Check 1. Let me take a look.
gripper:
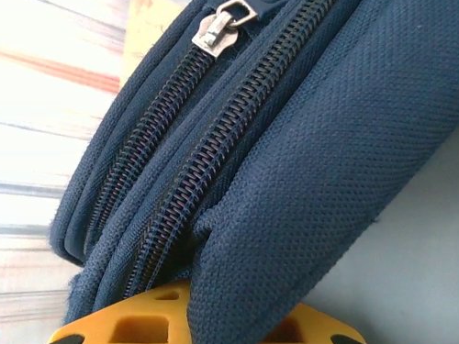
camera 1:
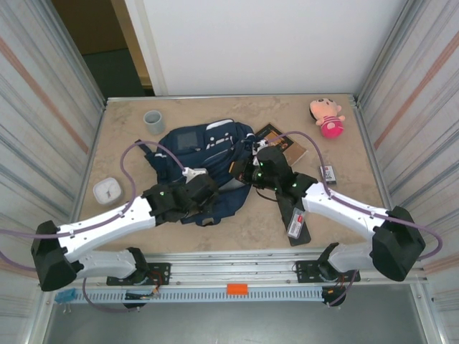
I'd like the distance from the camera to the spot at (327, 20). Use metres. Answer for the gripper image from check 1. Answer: Around 0.071m.
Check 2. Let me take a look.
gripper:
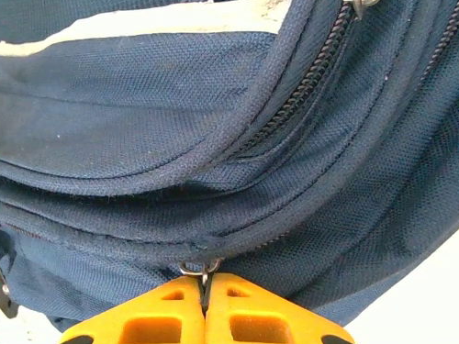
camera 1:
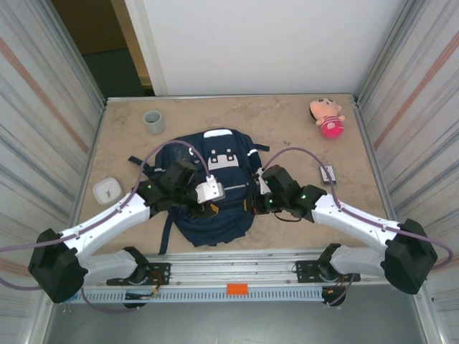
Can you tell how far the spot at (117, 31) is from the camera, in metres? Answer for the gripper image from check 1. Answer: It's about 0.717m away.
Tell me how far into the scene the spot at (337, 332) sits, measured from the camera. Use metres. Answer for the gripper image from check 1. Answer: Roughly 0.066m.
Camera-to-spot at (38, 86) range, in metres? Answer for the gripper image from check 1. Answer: It's 0.625m away.
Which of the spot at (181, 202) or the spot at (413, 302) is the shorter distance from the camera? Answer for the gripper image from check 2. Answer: The spot at (181, 202) sits closer.
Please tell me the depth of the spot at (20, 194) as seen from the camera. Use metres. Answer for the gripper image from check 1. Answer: 0.611m.
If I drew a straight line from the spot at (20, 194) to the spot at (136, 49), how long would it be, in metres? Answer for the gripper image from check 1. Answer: ~0.329m
